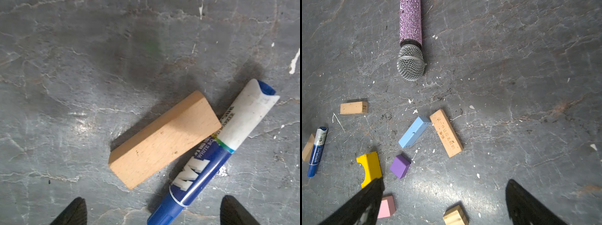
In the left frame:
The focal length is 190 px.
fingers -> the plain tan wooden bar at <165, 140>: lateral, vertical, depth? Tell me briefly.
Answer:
Head 0.9 cm to the right, 1.1 cm up and 3.8 cm forward.
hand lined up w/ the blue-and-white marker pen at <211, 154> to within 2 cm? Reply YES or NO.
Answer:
NO
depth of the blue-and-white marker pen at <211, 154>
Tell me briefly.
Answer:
It's 12.9 cm away.
